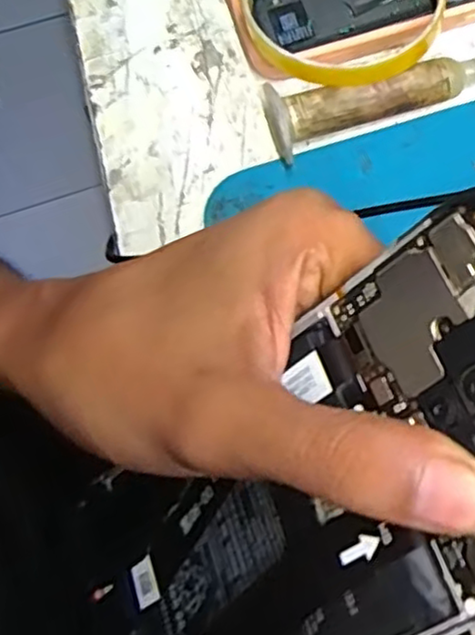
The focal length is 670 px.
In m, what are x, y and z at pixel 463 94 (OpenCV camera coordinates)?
(0.092, -0.091, 0.250)

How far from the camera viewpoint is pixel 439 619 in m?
0.134

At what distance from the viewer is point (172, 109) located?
0.274 metres

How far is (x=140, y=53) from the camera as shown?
0.281m

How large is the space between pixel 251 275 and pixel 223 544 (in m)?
0.065

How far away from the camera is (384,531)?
0.142 m

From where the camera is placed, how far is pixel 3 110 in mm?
1458

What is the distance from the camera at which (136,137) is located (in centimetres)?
27.2

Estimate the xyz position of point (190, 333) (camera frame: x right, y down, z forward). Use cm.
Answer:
(-0.9, 0.2, 15.7)

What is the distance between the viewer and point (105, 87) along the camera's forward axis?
0.915ft

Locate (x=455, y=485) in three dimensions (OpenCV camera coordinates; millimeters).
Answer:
(41, 30, 125)

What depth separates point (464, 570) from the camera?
0.132 metres

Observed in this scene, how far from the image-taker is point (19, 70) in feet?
4.666
